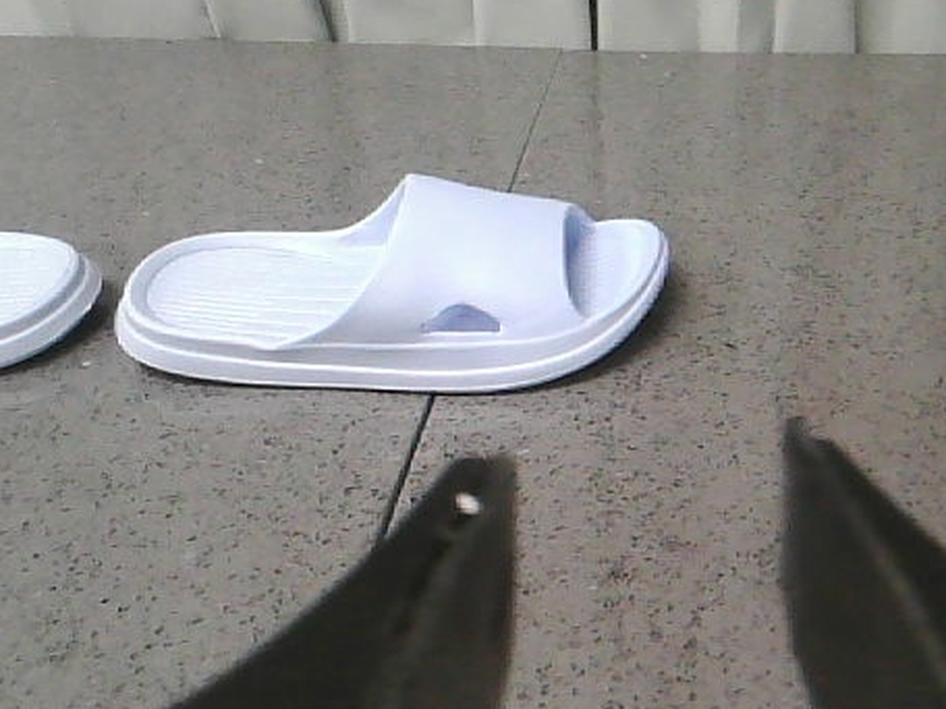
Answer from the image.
Would you say the slipper at <461, 289> is less than 48 cm from the gripper's fingertips? (yes/no) -> Yes.
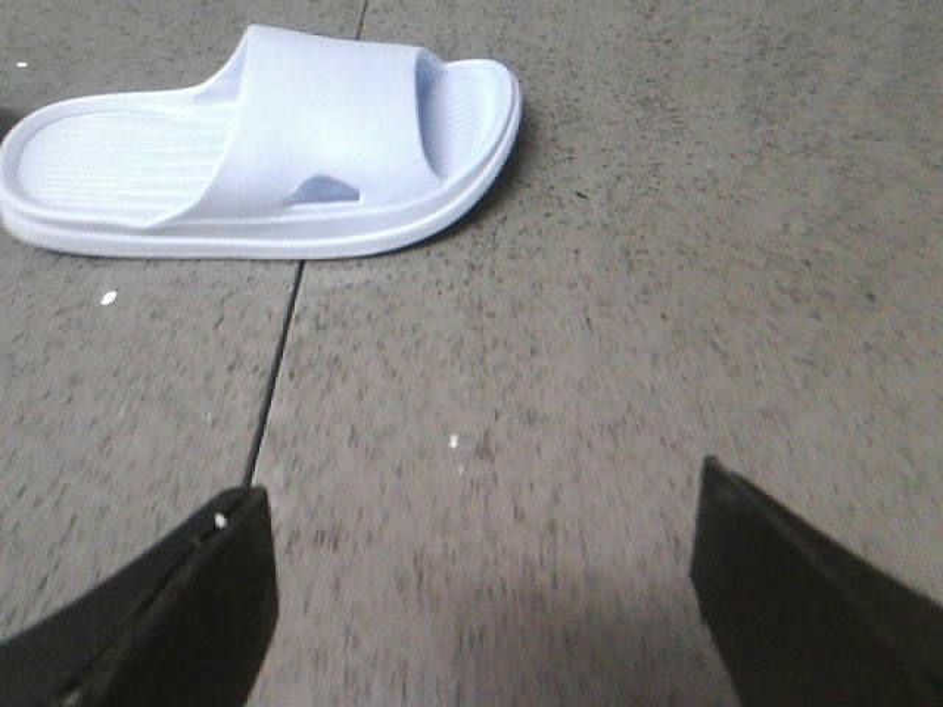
Would you say the slipper is less than 10 cm from the gripper's fingertips? (yes/no) -> No.
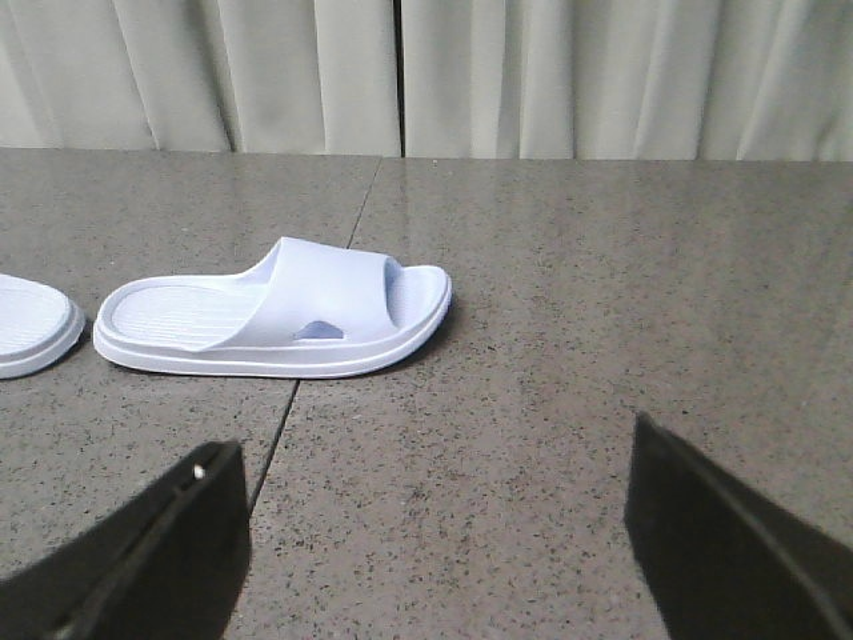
Would you say the slipper at <317, 310> is less than 70 cm from the gripper's fingertips? (yes/no) -> Yes.
